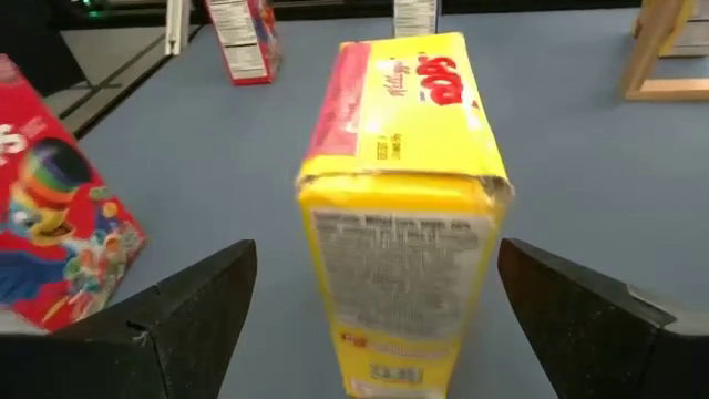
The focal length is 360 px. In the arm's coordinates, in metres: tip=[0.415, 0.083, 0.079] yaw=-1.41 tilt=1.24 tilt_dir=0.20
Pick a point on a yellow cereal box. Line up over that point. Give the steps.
Yellow cereal box: at (401, 211)
Going straight down, the gripper lands at: (387, 258)
Gap right in the picture ≈ 0.003 m
Gap up in the picture ≈ -0.019 m (as if seen from straight overhead; perspective puts the point's pixel above the landing spot)
Picture right, in the arm's axes = (cos(yaw), sin(yaw)) = (cos(-1.41), sin(-1.41)) = (0.160, -0.987)
Picture up, in the arm's axes = (-sin(yaw), cos(yaw)) = (0.987, 0.160)
Move = gap right * picture right + gap up * picture up = 0.003 * (0.160, -0.987) + (-0.019) * (0.987, 0.160) = (-0.018, -0.006) m
Target = tip + move = (0.415, 0.083) + (-0.018, -0.006) = (0.397, 0.077) m
Length of the move = sqrt((-0.018)^2 + (-0.006)^2) = 0.019 m
Lined up to begin with (within 0.02 m)? 0.019 < 0.02, so yes
